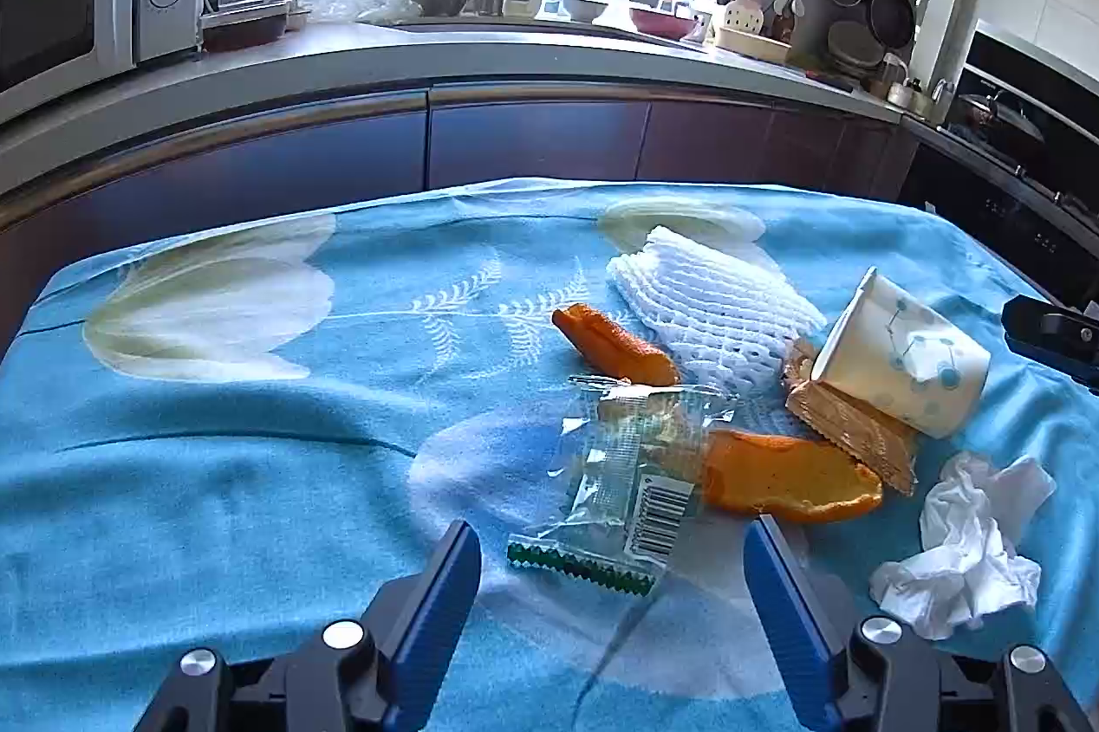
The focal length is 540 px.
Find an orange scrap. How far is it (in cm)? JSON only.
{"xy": [751, 474], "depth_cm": 18.3}
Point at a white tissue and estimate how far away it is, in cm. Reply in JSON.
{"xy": [968, 572], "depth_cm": 16.5}
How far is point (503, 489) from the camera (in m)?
0.18
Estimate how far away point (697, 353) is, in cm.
23.7
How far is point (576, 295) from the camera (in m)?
0.28
